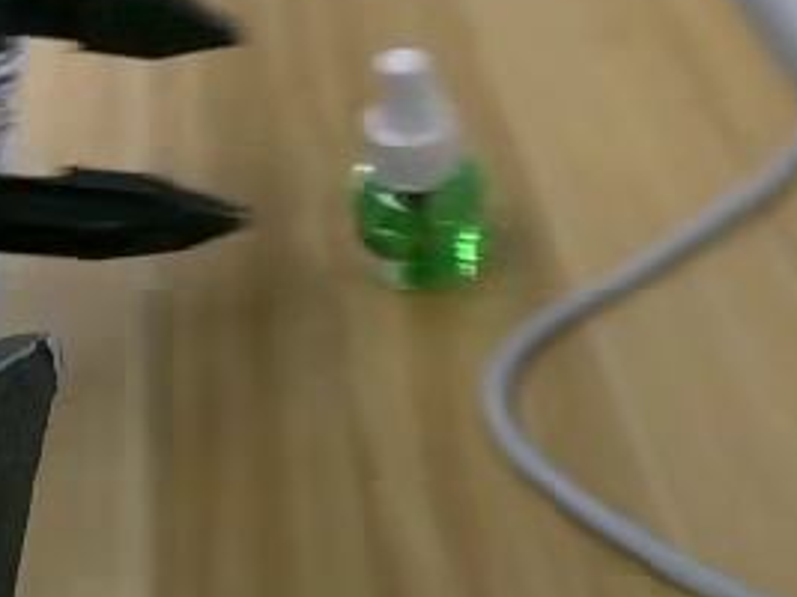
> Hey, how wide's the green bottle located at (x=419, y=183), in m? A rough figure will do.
I'd estimate 0.04 meters.
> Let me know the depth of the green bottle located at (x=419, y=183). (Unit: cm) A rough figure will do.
Around 34 centimeters.
